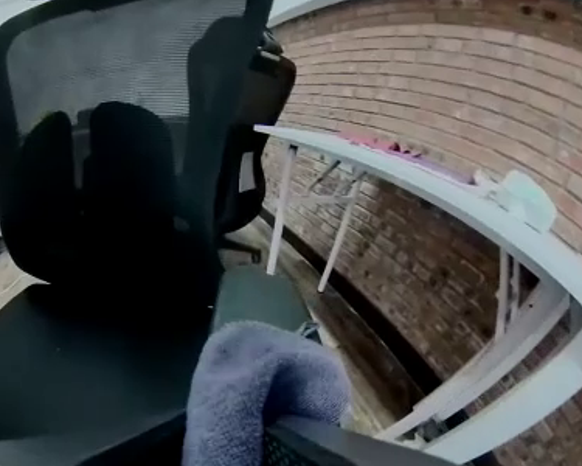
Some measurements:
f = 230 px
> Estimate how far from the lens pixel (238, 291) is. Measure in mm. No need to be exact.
Approx. 176 mm
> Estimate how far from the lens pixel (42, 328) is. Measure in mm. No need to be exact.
Approx. 235 mm
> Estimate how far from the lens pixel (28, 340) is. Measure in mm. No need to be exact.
Approx. 204 mm
